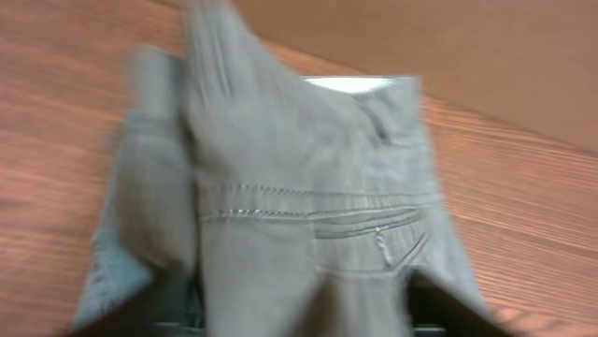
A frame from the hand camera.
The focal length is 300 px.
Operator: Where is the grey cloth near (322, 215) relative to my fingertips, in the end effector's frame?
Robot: right 23 mm / down 106 mm / forward 185 mm
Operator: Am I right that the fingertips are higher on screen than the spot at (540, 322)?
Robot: yep
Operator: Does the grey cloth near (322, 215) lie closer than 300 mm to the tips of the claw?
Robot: yep
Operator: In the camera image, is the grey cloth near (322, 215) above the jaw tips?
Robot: yep
